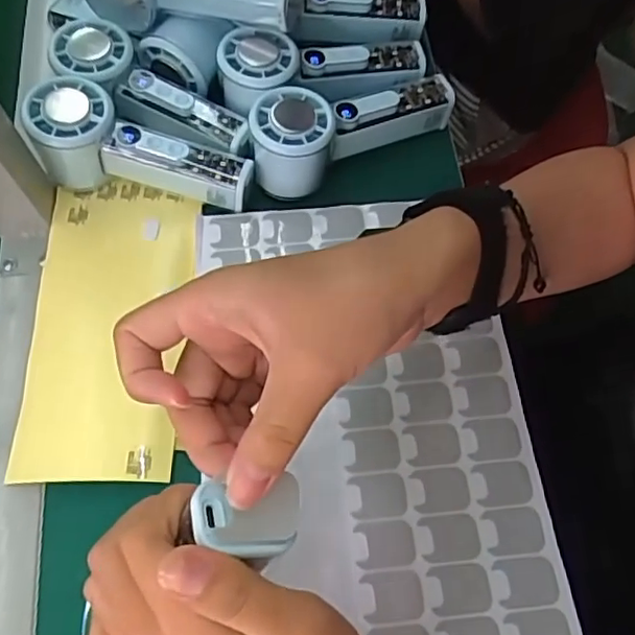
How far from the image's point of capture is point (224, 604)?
0.676 ft

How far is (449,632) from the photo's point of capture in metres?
0.32

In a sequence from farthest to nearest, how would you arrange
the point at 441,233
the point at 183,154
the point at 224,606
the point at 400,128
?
the point at 400,128
the point at 183,154
the point at 441,233
the point at 224,606

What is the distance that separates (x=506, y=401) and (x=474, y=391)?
0.066 feet

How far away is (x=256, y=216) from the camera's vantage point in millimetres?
429

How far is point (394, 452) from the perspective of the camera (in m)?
0.36

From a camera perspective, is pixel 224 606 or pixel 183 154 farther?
pixel 183 154

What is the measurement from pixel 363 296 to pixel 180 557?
109 mm

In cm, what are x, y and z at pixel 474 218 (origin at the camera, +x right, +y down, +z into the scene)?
(6.8, -4.3, 26.2)

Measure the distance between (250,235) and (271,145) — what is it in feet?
0.21

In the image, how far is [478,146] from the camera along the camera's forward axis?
2.440ft

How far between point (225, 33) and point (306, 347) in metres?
0.32

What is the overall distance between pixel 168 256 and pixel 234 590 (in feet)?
0.89

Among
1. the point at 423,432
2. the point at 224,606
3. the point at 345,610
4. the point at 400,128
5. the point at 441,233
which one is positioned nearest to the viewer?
the point at 224,606

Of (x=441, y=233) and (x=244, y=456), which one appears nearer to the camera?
(x=244, y=456)

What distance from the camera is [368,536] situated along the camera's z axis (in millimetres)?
344

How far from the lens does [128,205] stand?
1.450ft

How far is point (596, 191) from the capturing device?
340mm

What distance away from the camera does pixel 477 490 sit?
35.7 centimetres

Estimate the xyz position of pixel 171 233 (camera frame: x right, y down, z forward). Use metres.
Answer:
(-0.104, -0.060, 0.434)

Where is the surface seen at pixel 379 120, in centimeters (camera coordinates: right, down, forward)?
(4.5, -14.2, 43.7)

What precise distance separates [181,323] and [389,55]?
0.33 meters

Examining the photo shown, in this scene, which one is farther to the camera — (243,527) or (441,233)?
(441,233)
